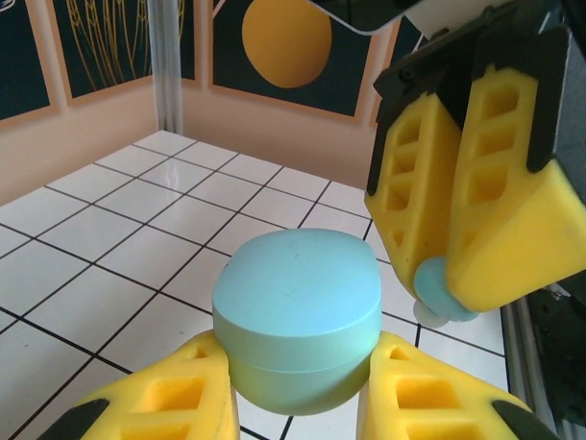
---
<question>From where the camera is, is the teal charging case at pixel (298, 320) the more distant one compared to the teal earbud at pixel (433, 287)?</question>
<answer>No.</answer>
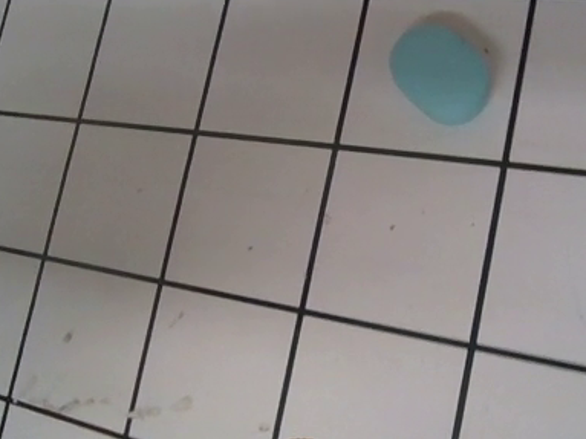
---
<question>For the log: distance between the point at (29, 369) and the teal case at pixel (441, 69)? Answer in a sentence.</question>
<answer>A straight line from the point at (29, 369) to the teal case at pixel (441, 69) would be 33.1cm long.</answer>
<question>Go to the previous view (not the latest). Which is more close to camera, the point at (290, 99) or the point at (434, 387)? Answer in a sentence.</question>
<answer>The nearer to the camera, of the point at (290, 99) and the point at (434, 387), is the point at (434, 387).</answer>
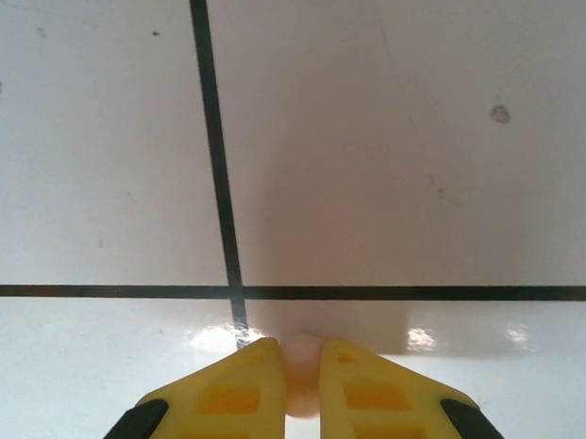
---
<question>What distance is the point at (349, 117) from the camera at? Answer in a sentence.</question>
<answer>Looking through the camera, the point at (349, 117) is about 8.2cm away.</answer>
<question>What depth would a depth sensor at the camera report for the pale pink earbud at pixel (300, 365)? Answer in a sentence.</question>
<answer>Looking through the camera, the pale pink earbud at pixel (300, 365) is about 9.2cm away.</answer>
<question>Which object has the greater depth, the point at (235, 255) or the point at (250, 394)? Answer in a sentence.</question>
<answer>Comparing the point at (250, 394) and the point at (235, 255), the more distant object is the point at (235, 255).</answer>
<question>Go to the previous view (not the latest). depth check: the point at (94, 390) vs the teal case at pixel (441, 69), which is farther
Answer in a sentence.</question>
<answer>Of the point at (94, 390) and the teal case at pixel (441, 69), the more distant from the viewpoint is the point at (94, 390).</answer>
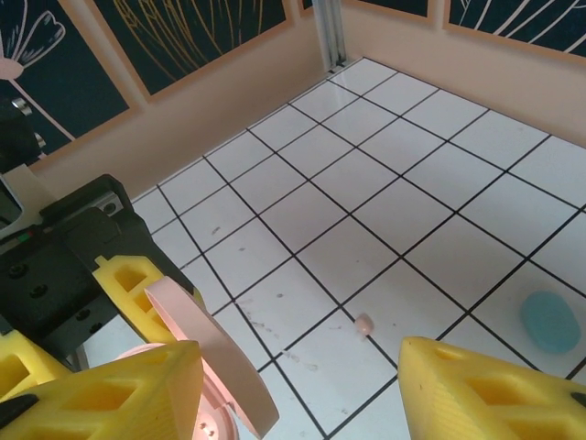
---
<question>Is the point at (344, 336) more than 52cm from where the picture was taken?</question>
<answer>No.</answer>
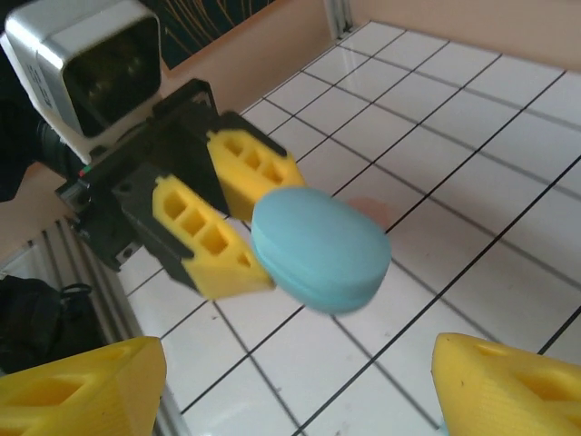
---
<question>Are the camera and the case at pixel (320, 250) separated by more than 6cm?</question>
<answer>Yes.</answer>
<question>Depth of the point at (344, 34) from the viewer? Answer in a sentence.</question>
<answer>In camera coordinates, the point at (344, 34) has a depth of 79.5cm.</answer>
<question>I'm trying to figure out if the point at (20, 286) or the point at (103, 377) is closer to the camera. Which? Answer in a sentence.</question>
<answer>When the point at (20, 286) and the point at (103, 377) are compared by distance to the camera, the closer is the point at (103, 377).</answer>
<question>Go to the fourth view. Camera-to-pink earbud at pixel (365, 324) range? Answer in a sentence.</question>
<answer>The estimated depth of the pink earbud at pixel (365, 324) from the camera is 41.2cm.</answer>
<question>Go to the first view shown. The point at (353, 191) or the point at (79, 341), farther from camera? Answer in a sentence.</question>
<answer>When the point at (353, 191) and the point at (79, 341) are compared by camera distance, the farther is the point at (353, 191).</answer>
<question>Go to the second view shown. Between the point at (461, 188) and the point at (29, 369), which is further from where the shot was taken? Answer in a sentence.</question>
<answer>Comparing the point at (29, 369) with the point at (461, 188), the object at greater depth is the point at (29, 369).</answer>
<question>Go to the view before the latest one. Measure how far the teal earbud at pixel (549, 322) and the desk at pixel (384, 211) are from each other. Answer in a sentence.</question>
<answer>From the teal earbud at pixel (549, 322) to the desk at pixel (384, 211) it is 22.7cm.</answer>
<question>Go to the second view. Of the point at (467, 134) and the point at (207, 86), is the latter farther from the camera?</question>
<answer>Yes.</answer>
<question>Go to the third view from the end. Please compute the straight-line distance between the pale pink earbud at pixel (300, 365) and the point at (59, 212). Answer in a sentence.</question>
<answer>The Euclidean distance from the pale pink earbud at pixel (300, 365) to the point at (59, 212) measures 7.6cm.</answer>
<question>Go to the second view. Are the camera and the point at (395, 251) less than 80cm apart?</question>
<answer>Yes.</answer>
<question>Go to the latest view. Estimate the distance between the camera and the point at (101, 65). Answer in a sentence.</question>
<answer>The z-distance from the camera to the point at (101, 65) is 14.0cm.</answer>
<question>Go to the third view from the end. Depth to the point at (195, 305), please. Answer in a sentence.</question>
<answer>The range from the camera to the point at (195, 305) is 10.2cm.</answer>
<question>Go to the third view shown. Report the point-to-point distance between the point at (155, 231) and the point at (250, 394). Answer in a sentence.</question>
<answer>distance from the point at (155, 231) to the point at (250, 394) is roughly 5.0cm</answer>
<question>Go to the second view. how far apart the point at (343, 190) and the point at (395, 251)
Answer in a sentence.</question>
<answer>A string stretched from the point at (343, 190) to the point at (395, 251) would measure 4.9cm.</answer>
